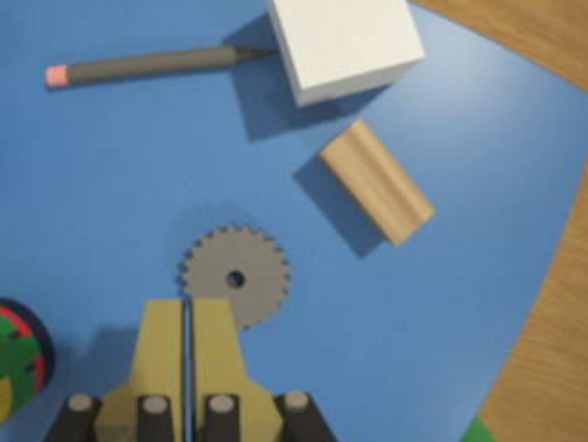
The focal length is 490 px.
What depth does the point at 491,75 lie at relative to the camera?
8.95 inches

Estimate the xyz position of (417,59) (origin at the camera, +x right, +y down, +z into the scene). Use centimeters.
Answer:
(4.9, -6.0, 17.8)

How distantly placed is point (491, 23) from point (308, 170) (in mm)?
906

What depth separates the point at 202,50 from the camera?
214mm

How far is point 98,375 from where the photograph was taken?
0.236 m

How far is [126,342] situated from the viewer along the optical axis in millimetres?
234

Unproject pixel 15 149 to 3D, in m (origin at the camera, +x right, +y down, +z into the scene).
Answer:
(-0.145, -0.036, 0.224)

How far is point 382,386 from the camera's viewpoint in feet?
0.785

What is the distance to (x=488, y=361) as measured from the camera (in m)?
0.240

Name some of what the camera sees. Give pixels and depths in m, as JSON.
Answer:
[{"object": "block", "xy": [376, 182], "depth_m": 0.204}, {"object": "pen", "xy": [154, 64], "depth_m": 0.213}, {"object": "cube", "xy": [341, 23], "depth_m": 0.175}, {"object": "gear", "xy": [246, 259], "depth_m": 0.219}]

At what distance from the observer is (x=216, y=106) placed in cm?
22.5

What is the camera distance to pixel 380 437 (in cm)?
24.2
